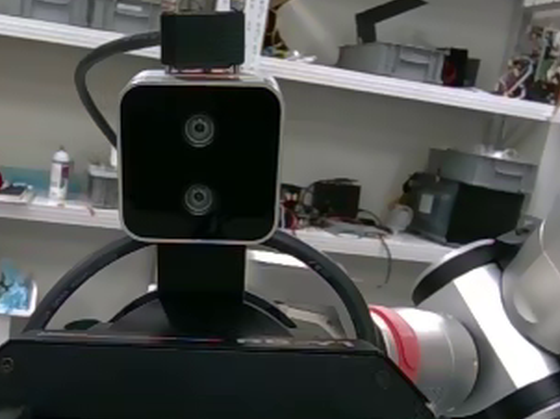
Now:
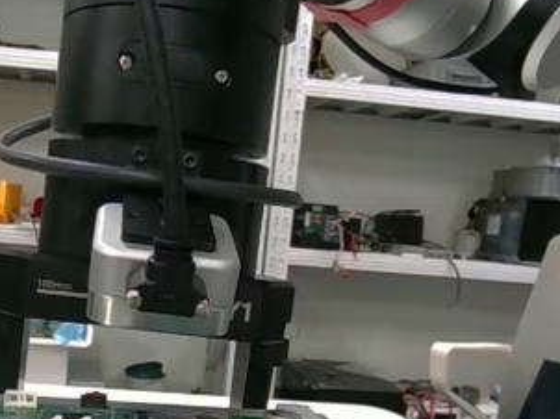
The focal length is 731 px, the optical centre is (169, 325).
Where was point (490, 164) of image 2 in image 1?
[427, 140]
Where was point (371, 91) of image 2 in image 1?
[323, 73]
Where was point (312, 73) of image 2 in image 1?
[265, 49]
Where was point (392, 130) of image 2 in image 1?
[338, 99]
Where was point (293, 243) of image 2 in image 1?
hidden
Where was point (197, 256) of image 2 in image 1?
out of view
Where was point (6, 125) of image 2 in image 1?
out of view
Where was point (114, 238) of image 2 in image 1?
out of view
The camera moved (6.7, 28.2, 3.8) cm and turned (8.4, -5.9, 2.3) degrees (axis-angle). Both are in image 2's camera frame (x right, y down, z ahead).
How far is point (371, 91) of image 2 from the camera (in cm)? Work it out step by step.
Match in image 1: (323, 73)
Lens distortion: small
Corrected for the turn = (323, 73) rotated by (-8.4, 5.9, -2.3) degrees = (388, 176)
Disparity in y = 176 - 91 = 85 px
Pixels from centre = 176 - 325 = -149 px
Depth = (focal length · move down - pixels from centre · move ahead) / disparity = (731 · 28.2 - (-149) · 3.8) / 85 = (20614.2 - (-566.2)) / 85 = 21180.4 / 85 = 249.2 cm
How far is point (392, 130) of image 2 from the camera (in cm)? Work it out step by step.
Match in image 1: (338, 99)
Lens distortion: small
Corrected for the turn = (338, 99) rotated by (-8.4, 5.9, -2.3) degrees = (405, 199)
Disparity in y = 199 - 130 = 69 px
Pixels from centre = 199 - 325 = -126 px
Depth = (focal length · move down - pixels from centre · move ahead) / disparity = (731 · 28.2 - (-126) · 3.8) / 69 = (20614.2 - (-478.8)) / 69 = 21093 / 69 = 305.7 cm
